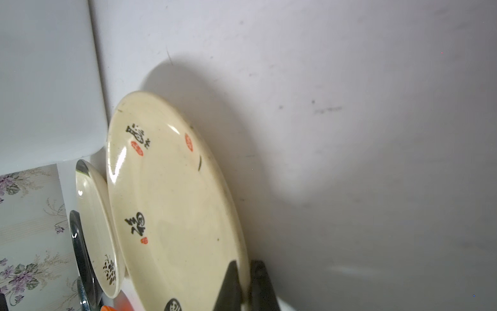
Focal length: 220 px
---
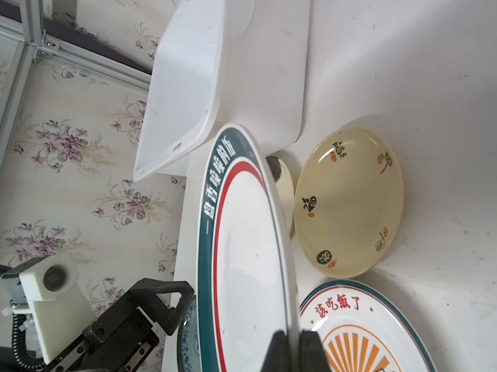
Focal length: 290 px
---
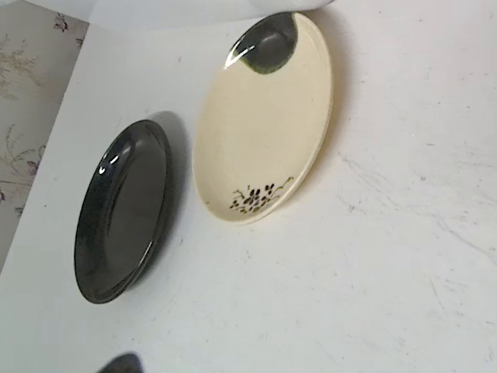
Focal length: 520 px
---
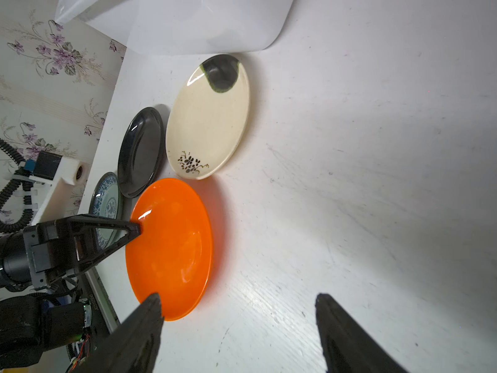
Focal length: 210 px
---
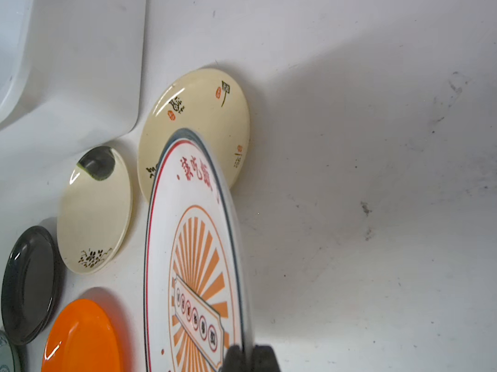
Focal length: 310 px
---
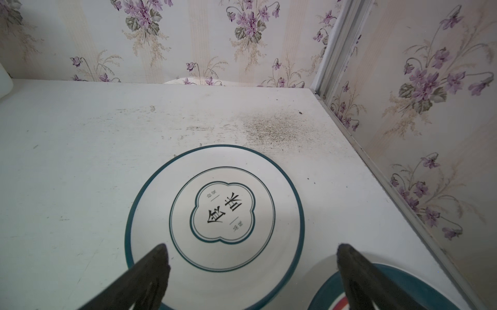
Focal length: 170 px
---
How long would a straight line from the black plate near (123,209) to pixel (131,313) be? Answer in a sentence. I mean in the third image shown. I get 9.4 centimetres.
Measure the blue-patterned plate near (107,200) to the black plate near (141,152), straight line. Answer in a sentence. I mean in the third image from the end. My estimate is 15.0 centimetres.
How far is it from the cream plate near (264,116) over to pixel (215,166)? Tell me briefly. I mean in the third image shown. About 5.8 centimetres.
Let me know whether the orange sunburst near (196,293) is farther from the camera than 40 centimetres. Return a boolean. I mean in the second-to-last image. false
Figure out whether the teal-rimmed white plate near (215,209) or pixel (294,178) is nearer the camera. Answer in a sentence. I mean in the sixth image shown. It's the teal-rimmed white plate near (215,209).
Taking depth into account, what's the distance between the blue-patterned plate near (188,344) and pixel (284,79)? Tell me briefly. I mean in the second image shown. Approximately 50.7 centimetres.
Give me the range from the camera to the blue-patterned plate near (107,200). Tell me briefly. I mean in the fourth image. Around 42.6 centimetres.
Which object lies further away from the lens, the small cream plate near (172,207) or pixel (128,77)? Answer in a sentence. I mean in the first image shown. That would be pixel (128,77).
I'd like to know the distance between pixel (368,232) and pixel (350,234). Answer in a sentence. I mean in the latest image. It comes to 2.3 centimetres.
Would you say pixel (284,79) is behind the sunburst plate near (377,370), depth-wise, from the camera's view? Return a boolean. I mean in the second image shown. true
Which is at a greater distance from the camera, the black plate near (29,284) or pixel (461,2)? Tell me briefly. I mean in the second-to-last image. Farther: the black plate near (29,284)
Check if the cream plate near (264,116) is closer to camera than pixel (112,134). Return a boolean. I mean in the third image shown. true
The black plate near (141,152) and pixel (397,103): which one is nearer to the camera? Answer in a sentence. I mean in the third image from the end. Pretty sure it's pixel (397,103).
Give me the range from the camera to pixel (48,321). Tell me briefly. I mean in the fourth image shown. Roughly 32.9 centimetres from the viewpoint.
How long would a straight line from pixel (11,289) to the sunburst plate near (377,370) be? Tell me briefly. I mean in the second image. ~33.0 centimetres
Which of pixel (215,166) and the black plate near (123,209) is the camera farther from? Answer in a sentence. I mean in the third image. The black plate near (123,209) is deeper.
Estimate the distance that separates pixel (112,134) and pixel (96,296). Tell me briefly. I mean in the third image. Around 17.7 centimetres.
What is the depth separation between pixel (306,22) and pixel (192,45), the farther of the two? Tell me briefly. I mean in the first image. Approximately 3.7 centimetres.
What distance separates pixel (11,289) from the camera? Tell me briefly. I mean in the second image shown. 28.9 centimetres, roughly.
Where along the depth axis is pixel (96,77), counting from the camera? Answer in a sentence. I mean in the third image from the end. Its depth is about 54.5 centimetres.
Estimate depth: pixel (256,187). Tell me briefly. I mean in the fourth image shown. Somewhere near 21.5 centimetres.
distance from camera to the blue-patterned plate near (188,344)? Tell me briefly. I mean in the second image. Around 59.6 centimetres.
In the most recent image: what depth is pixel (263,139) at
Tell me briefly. 29.8 centimetres or so.
